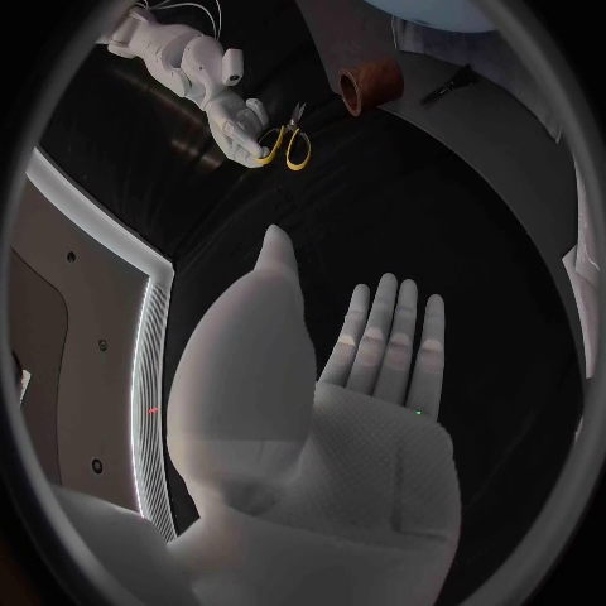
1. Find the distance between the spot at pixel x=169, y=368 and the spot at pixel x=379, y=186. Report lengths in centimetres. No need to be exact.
It's about 154 centimetres.
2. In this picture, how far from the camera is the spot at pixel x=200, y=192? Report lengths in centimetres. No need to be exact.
Depth: 103 centimetres.
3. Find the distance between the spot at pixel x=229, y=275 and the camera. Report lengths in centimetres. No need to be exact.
89 centimetres from the camera.
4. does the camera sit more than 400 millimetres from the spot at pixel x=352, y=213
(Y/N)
Y
